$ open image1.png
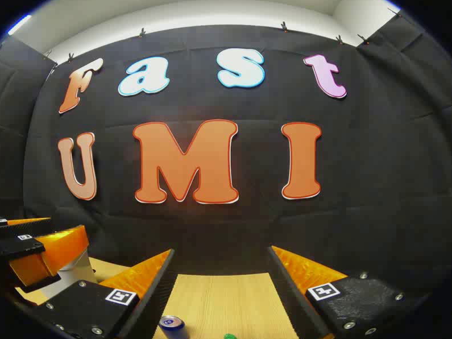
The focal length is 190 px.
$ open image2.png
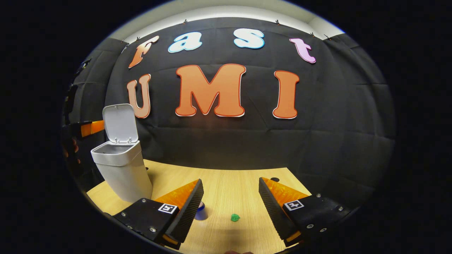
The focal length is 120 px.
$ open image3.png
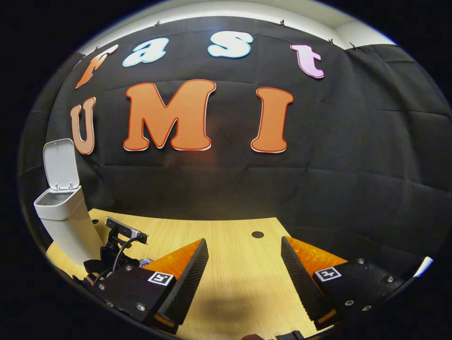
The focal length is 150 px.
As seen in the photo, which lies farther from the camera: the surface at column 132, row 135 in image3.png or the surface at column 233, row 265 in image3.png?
the surface at column 132, row 135 in image3.png
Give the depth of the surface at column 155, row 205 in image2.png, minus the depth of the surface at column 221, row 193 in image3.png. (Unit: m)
-0.57 m
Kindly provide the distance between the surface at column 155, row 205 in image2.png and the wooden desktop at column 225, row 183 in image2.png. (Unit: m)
0.54 m
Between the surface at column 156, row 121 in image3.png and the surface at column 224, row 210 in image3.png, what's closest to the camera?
the surface at column 156, row 121 in image3.png
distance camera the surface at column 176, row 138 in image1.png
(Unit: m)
0.58 m
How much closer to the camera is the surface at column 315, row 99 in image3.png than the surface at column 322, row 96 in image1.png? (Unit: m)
0.08 m
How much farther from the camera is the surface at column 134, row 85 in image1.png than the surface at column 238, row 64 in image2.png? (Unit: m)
0.12 m
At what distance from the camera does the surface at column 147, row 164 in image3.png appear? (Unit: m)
0.55 m
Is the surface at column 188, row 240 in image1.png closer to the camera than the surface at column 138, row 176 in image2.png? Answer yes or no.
no
